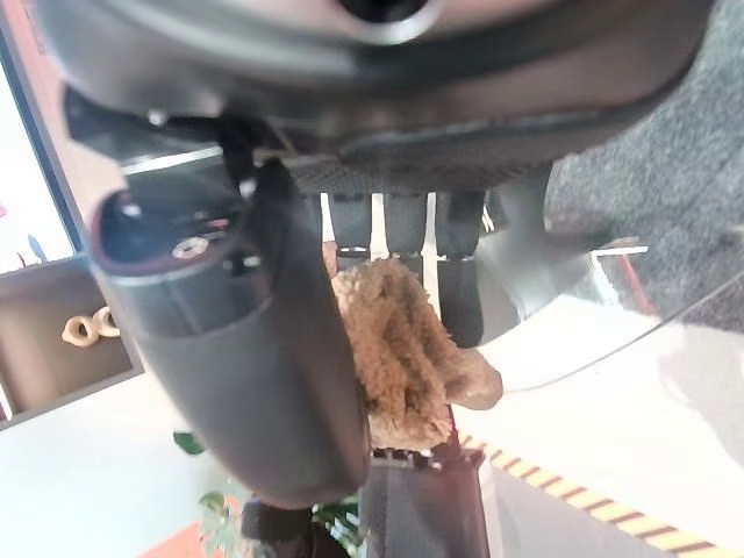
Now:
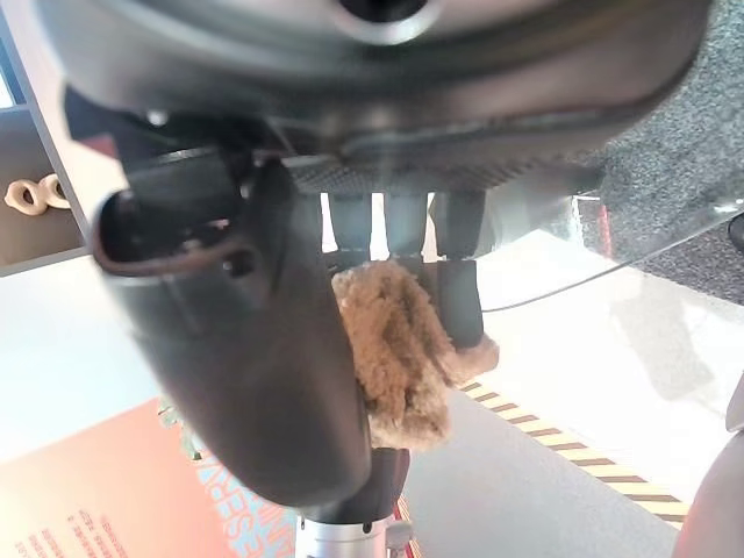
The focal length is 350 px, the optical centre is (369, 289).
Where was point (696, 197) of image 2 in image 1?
[712, 243]
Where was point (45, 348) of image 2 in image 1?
[93, 476]
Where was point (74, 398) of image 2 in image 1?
[119, 528]
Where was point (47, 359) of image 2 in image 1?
[93, 488]
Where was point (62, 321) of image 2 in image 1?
[109, 446]
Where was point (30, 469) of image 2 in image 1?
out of view
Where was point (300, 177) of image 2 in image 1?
on the gripper
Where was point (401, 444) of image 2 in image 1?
on the gripper
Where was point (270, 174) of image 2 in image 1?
on the gripper
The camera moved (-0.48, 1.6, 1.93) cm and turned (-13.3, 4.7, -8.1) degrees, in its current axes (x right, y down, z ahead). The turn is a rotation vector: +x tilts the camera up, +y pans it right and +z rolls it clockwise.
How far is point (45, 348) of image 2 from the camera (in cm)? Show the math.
Same point in image 1: (93, 476)
Lens distortion: small
Without the rotation = (93, 476) rotated by (13.3, -4.7, 8.1) degrees = (50, 350)
Parallax in x = 50 - 45 = 5 px, too small to triangulate
Estimated depth ≈ 135.1 cm
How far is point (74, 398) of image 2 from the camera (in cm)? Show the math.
Same point in image 1: (119, 528)
Lens distortion: small
Without the rotation = (119, 528) rotated by (13.3, -4.7, 8.1) degrees = (79, 399)
Parallax in x = 79 - 74 = 5 px, too small to triangulate
Estimated depth ≈ 143.2 cm
